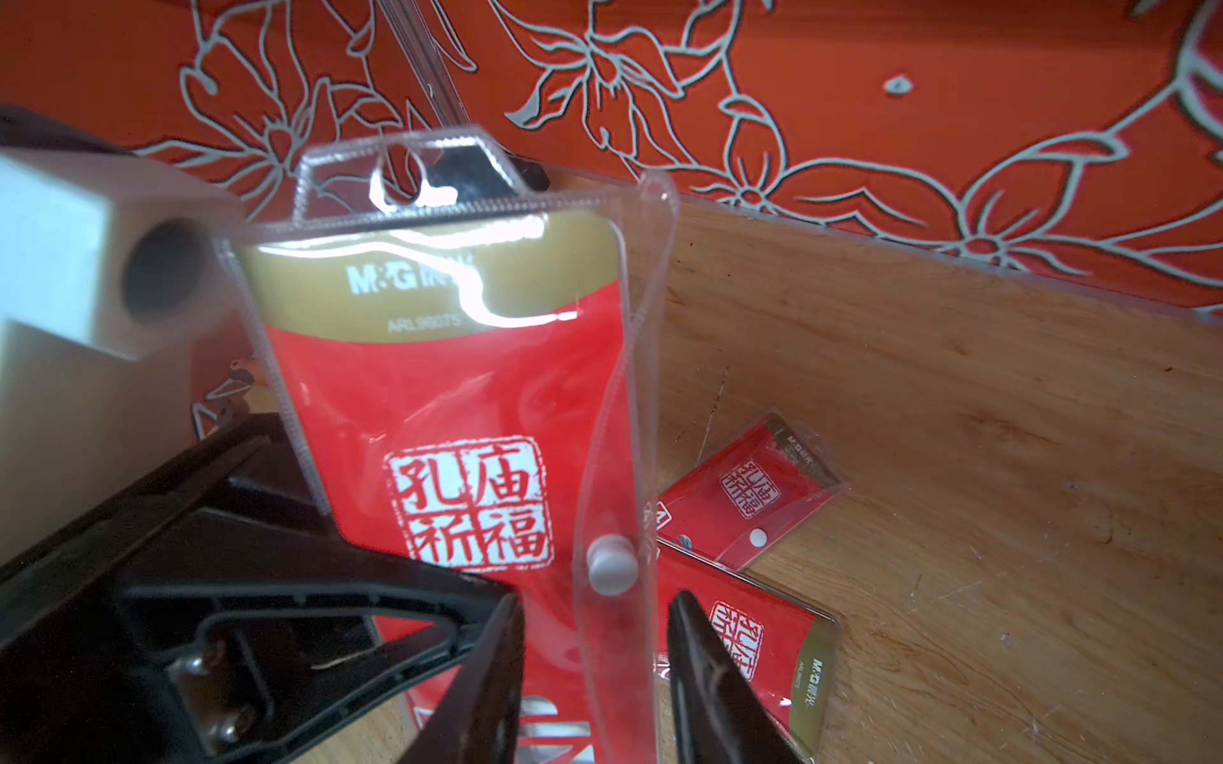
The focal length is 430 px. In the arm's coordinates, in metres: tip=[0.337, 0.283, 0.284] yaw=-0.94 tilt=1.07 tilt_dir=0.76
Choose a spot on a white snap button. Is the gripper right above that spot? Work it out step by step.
White snap button: pixel (613, 561)
Spot straight below the gripper: (617, 626)
Offset right in the picture ~ 0.002 m
Offset up in the picture ~ 0.012 m
Picture right, in the arm's axes = (cos(yaw), sin(yaw)) = (cos(-0.94), sin(-0.94)) = (0.590, -0.808)
Picture up, in the arm's axes = (-sin(yaw), cos(yaw)) = (0.808, 0.590)
Move = offset right * picture right + offset up * picture up = 0.002 * (0.590, -0.808) + 0.012 * (0.808, 0.590) = (0.011, 0.005) m
New position = tip + move = (0.337, 0.283) + (0.011, 0.005) = (0.348, 0.288) m
Distance to move = sqrt(0.011**2 + 0.005**2) = 0.012 m
Lined up (within 0.02 m)? 0.012 < 0.02, so yes
